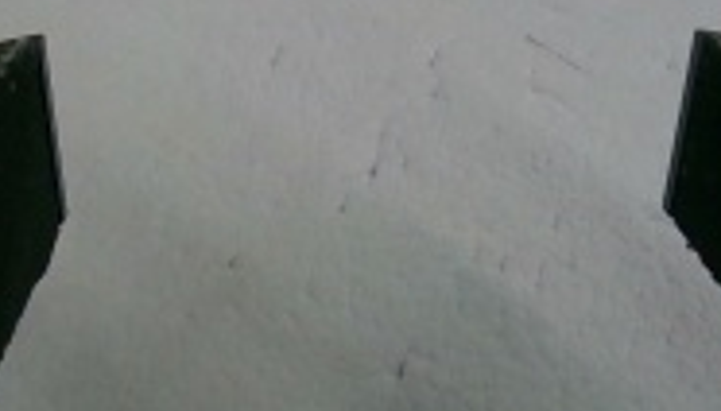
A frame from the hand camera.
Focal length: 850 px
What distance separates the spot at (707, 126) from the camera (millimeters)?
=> 101 mm
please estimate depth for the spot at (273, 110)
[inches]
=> 5.5 in
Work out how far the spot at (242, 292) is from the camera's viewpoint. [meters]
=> 0.123 m
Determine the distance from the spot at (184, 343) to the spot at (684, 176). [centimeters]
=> 6.9 cm
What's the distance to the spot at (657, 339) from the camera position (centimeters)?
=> 12.9 cm
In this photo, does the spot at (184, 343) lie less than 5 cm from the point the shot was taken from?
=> no
